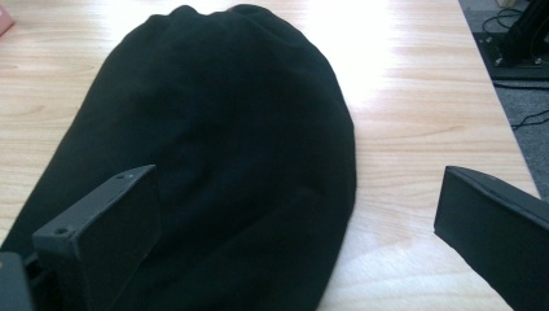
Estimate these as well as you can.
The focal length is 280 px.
[request] Checking: how far is the point at <289, 176> from my camera right now?
[reply] Estimated at 0.198 m.
[request] How much distance separates the camera from the cloth at <214, 161>?
[reply] The cloth at <214, 161> sits about 0.202 m away.
[request] From the camera, how far is the point at <269, 227>?
[reply] The point at <269, 227> sits about 0.166 m away.
[request] How long would a straight line from the bare counter at <416, 130> to the cloth at <214, 161> be?
[reply] That's roughly 0.161 m.
[request] the depth at the bare counter at <416, 130>?
[reply] I'd estimate 0.226 m.
[request] In terms of distance from the camera, does the point at <67, 87> exceed the point at <176, 262>?
[reply] Yes
